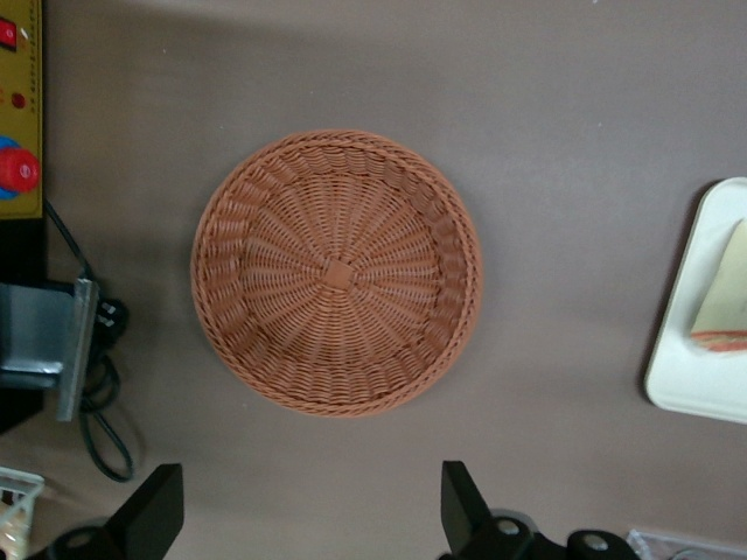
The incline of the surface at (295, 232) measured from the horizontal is 2°.
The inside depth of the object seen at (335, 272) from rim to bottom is 5 cm.
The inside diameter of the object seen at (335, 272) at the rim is 27 cm.
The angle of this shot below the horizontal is 80°.
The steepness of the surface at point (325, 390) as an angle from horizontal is 56°.
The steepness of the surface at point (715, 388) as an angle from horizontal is 1°.
